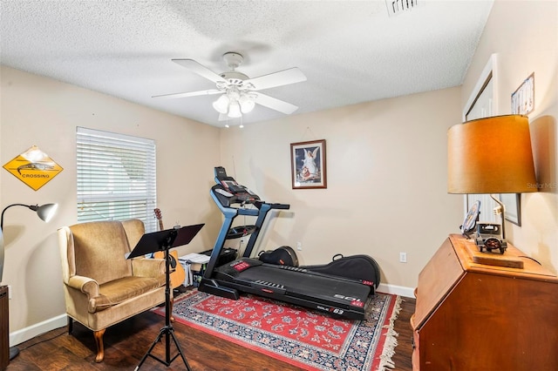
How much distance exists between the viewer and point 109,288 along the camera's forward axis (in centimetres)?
239

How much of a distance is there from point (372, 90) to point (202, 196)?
301 cm

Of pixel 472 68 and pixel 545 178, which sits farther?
pixel 472 68

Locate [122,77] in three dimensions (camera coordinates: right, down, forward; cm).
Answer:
(-157, -108, 259)

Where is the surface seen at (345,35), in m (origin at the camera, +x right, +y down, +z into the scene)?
(0.50, -1.12, 1.92)

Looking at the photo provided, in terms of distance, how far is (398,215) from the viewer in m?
3.25

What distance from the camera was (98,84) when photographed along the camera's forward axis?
2.73m

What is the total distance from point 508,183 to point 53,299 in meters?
3.68

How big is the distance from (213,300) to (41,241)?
6.01ft

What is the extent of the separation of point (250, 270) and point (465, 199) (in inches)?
105

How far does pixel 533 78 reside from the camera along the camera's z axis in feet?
3.61

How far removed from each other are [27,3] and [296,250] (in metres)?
3.64

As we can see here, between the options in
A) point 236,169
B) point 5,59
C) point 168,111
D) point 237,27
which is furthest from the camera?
point 236,169

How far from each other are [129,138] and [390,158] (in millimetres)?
3332

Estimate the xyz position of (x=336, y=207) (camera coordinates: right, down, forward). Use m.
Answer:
(0.82, 0.31, 3.65)

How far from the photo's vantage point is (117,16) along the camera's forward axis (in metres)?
1.67

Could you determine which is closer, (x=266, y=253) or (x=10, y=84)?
(x=10, y=84)

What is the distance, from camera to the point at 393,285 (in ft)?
10.7

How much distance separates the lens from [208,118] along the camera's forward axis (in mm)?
4102

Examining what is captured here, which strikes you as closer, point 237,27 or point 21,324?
point 237,27

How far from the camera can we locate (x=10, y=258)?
2316 mm

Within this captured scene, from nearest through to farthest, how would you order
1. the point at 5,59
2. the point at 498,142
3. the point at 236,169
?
the point at 498,142 < the point at 5,59 < the point at 236,169

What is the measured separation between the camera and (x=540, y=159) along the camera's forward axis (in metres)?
1.04
